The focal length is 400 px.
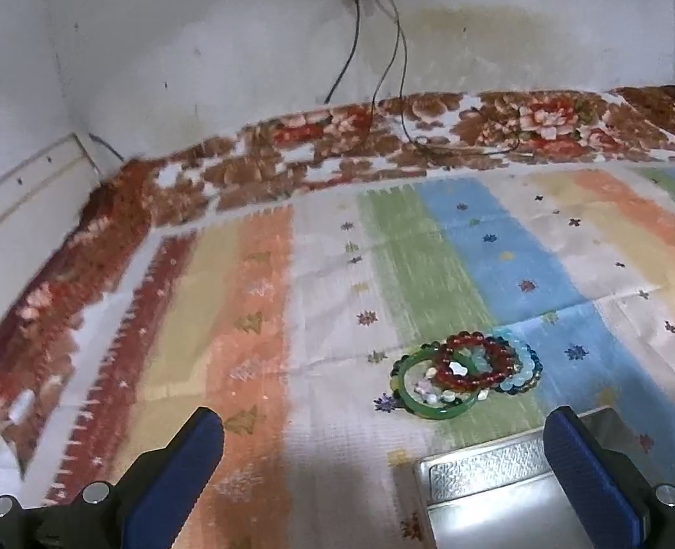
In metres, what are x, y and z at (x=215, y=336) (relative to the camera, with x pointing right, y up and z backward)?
(-0.145, -0.070, -0.448)

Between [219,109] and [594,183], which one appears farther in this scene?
[219,109]

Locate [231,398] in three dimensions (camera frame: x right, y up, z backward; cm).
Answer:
(-10.6, -11.9, -36.4)

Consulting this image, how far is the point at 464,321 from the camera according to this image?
397mm

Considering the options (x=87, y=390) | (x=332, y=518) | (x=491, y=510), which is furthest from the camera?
(x=87, y=390)

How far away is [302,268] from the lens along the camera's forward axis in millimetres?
537

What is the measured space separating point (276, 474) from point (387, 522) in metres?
0.096

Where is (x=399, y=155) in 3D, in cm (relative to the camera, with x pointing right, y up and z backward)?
(13.7, 27.3, -86.8)

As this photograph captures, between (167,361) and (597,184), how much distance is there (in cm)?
78.0

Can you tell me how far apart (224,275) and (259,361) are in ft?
0.654

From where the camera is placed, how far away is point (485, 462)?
0.216 meters

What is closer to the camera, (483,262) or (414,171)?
(483,262)

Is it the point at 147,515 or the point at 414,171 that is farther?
the point at 414,171

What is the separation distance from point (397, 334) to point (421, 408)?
0.101 meters

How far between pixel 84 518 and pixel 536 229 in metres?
0.589

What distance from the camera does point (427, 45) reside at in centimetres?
97.1

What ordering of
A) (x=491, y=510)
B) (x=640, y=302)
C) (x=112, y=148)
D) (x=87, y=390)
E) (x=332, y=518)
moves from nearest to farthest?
(x=491, y=510) < (x=332, y=518) < (x=640, y=302) < (x=87, y=390) < (x=112, y=148)

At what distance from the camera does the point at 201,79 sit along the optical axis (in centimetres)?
101.6

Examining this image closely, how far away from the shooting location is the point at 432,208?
0.627 meters

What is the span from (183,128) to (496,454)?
119.3 centimetres

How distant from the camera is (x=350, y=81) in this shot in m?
1.036

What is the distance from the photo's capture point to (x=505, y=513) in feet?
0.712

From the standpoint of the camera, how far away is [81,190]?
3.192 feet
